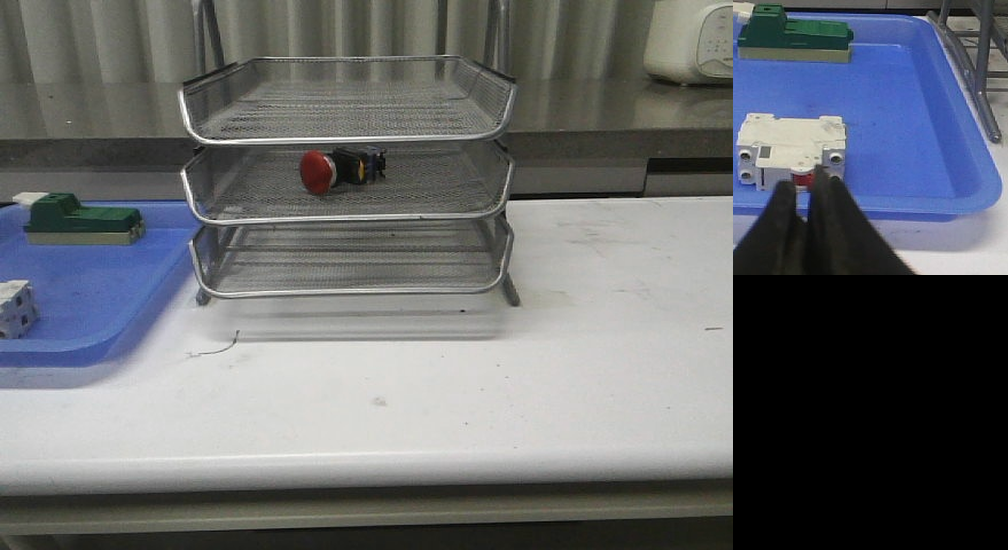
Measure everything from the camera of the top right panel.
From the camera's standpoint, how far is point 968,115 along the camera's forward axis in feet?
1.394

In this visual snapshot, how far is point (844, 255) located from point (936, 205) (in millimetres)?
253

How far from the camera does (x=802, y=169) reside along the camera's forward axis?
1.116 ft

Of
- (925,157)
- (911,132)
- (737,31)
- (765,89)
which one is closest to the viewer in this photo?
(925,157)

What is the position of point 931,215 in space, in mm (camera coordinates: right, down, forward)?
(39, 50, 349)

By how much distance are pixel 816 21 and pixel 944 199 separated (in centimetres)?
29.2

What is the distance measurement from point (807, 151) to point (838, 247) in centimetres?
27.1

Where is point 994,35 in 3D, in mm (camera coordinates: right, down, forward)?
(108, -89, 468)

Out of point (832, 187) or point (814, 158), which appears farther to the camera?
point (814, 158)

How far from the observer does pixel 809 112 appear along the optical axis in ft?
1.521

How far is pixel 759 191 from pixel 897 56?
11.42 inches

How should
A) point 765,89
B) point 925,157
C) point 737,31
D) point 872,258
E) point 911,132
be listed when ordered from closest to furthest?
point 872,258 → point 925,157 → point 911,132 → point 765,89 → point 737,31

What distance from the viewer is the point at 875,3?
2.221 feet

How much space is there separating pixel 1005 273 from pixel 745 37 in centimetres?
34.0

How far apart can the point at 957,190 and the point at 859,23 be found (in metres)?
0.270

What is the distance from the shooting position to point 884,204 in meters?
0.330

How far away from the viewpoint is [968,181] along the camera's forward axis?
374 millimetres

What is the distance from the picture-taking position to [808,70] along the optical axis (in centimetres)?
53.0

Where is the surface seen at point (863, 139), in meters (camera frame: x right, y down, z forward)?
(-0.006, 0.001, 0.435)

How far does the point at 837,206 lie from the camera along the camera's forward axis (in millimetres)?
105

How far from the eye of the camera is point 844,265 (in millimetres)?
83

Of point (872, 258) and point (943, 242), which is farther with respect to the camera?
point (943, 242)

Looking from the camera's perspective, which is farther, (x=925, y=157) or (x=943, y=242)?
(x=925, y=157)
